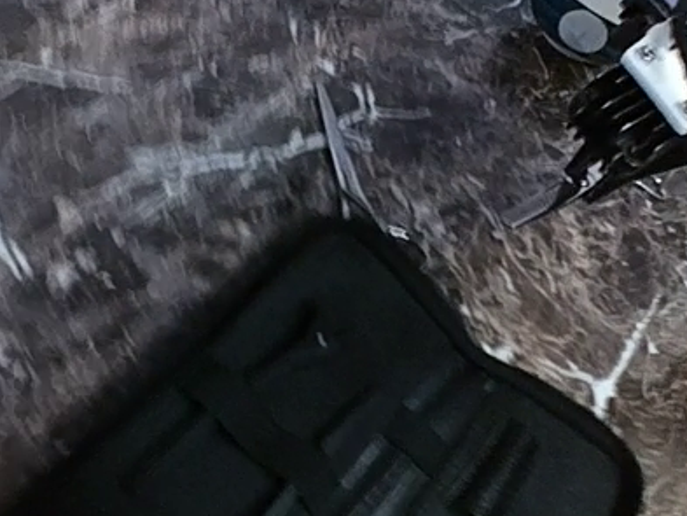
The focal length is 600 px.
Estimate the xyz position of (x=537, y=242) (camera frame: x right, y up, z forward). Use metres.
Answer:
(0.119, 0.010, 0.356)

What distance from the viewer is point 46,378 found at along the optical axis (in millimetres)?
235

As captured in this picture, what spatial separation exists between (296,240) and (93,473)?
6.10 inches

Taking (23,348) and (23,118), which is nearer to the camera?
(23,348)

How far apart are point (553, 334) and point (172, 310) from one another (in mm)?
205

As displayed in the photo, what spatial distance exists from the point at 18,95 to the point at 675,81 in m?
0.34

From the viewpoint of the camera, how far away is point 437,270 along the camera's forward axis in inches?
12.69

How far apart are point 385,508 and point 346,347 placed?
0.07 meters

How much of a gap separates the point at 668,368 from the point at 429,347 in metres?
0.17

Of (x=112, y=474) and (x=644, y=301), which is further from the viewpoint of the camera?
(x=644, y=301)

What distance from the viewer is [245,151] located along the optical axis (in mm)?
331

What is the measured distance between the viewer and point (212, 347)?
0.776ft

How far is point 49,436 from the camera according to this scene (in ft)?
0.73

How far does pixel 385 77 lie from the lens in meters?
0.40

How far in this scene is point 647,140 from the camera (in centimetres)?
18.5

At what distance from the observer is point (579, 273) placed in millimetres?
353

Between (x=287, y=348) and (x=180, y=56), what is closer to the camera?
(x=287, y=348)

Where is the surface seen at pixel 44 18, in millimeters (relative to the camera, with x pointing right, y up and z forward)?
(-200, 166, 351)

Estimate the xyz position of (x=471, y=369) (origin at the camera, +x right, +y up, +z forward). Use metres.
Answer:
(0.063, -0.054, 0.287)

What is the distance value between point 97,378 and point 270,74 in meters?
0.22

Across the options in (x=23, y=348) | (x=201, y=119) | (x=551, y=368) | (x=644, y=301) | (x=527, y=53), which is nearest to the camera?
(x=23, y=348)

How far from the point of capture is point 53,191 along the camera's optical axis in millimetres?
284

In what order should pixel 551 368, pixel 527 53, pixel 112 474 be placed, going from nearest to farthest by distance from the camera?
1. pixel 112 474
2. pixel 551 368
3. pixel 527 53
